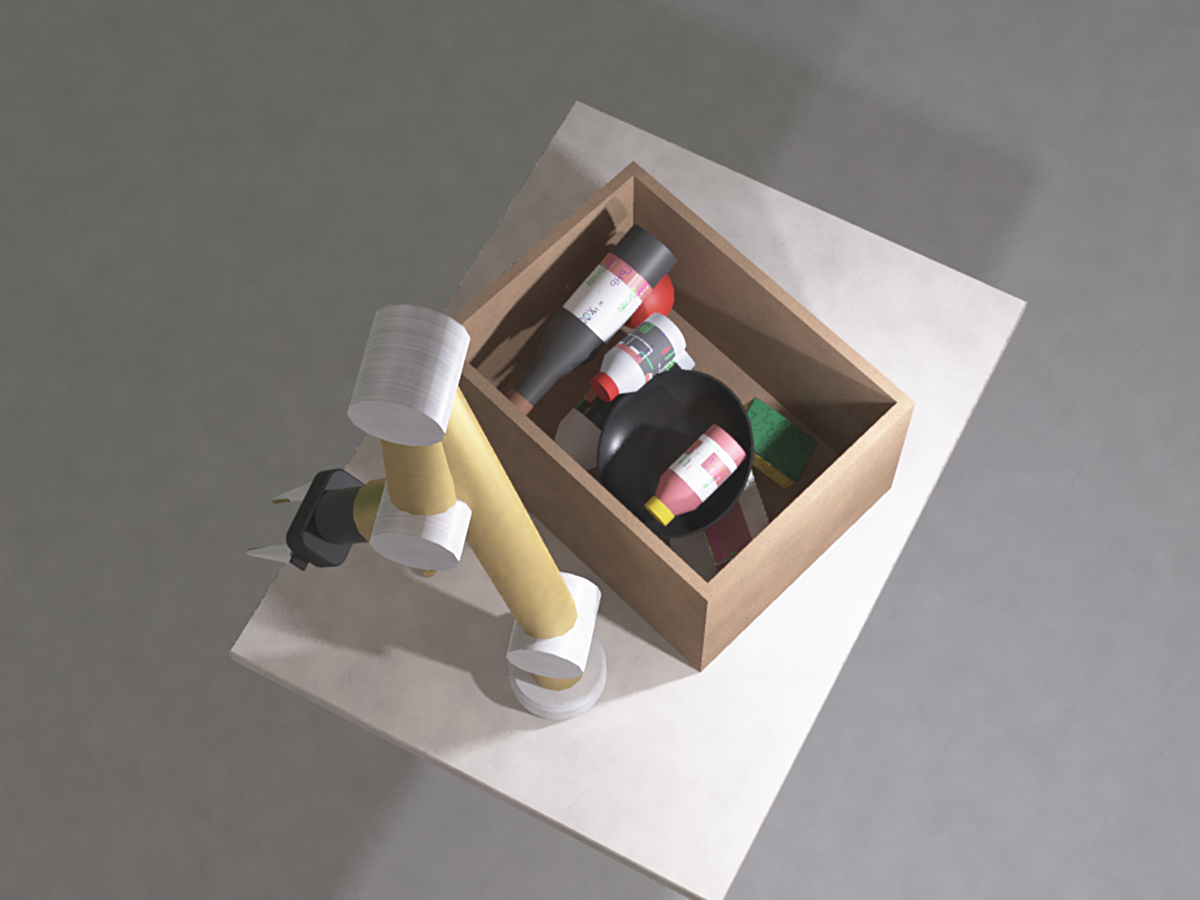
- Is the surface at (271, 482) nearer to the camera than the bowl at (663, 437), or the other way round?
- the bowl at (663, 437)
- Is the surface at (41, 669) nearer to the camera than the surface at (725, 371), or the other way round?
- the surface at (725, 371)
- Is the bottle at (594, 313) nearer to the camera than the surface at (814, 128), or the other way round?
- the bottle at (594, 313)
